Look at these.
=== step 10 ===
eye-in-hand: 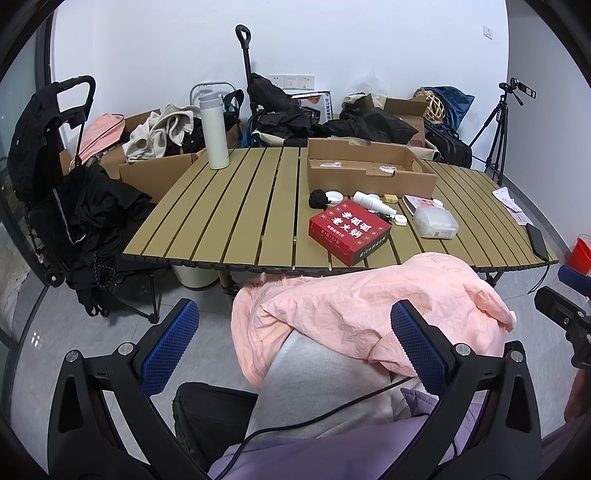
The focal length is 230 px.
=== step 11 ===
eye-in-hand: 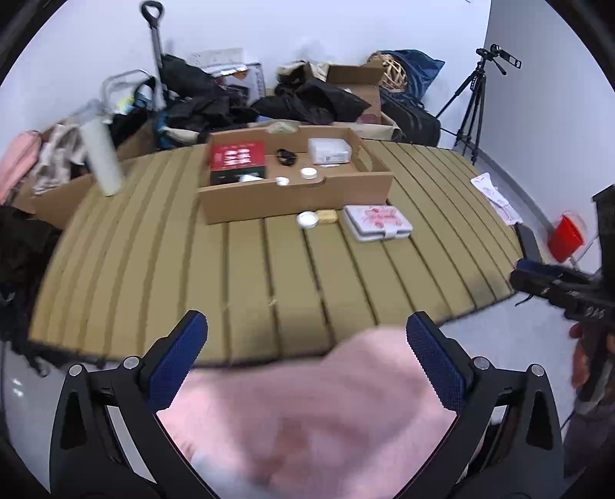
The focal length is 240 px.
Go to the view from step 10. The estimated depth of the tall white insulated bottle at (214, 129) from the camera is 53.8 cm.
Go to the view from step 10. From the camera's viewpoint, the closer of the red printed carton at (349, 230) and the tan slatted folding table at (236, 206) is the red printed carton.
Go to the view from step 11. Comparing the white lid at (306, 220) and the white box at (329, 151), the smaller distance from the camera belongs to the white lid.
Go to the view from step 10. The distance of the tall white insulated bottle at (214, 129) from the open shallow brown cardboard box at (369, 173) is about 41.5 cm.
